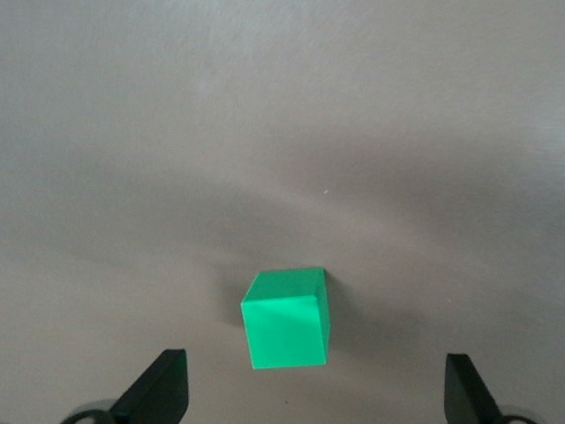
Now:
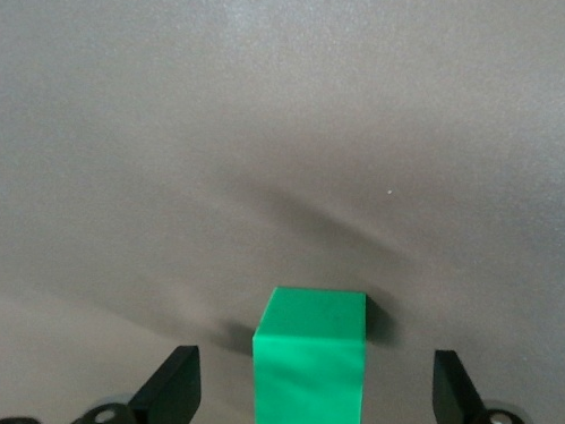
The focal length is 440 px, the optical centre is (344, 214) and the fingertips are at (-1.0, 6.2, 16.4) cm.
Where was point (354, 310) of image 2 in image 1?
[313, 279]
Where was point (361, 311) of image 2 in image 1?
[320, 279]
